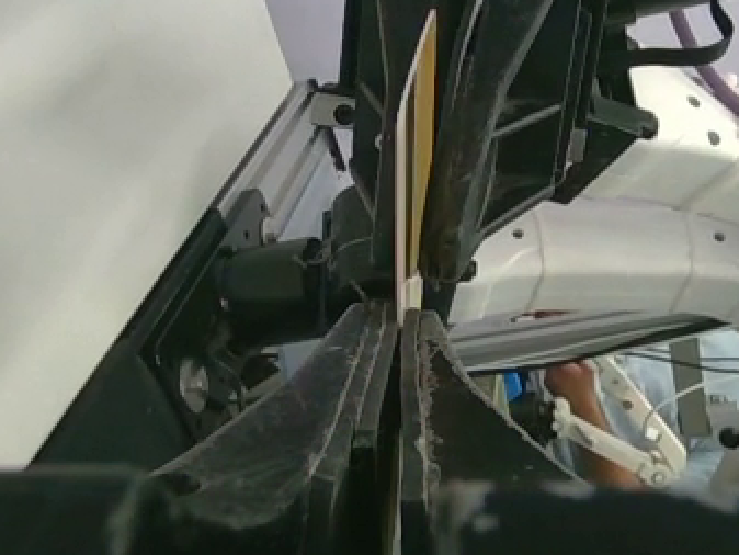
Not the pixel distance, the real one: how far is the spot at pixel column 194, row 400 from the spot at pixel column 485, row 303? I need it in m. Digits only.
0.166
Camera-to-spot at pixel column 242, row 27 range? I need it in m. Digits only.
0.648
Measure the straight-line distance from the spot at pixel column 108, row 507 to the spot at pixel column 463, row 25. I need it in m. Digits only.
0.171
